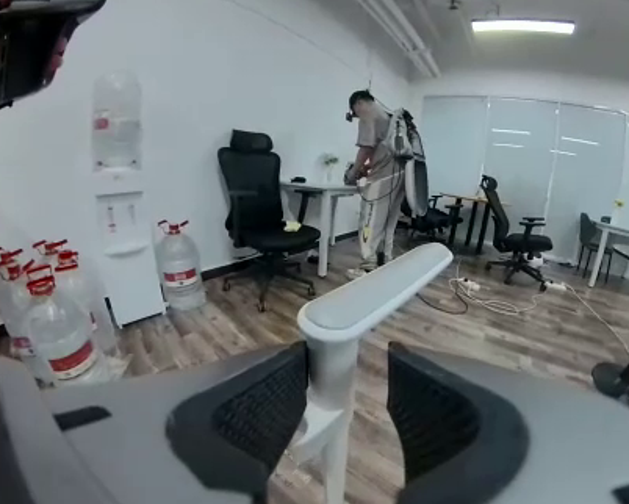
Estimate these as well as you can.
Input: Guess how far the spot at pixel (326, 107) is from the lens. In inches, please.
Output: about 85.0 inches
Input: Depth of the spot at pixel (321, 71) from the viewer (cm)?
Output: about 196.1 centimeters
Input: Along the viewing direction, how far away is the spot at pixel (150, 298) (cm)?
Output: about 125.1 centimeters
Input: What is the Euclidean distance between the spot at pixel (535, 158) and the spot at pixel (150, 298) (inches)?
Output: about 174.6 inches
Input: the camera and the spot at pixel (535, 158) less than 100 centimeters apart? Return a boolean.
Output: false
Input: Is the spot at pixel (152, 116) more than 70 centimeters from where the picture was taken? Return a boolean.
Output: true
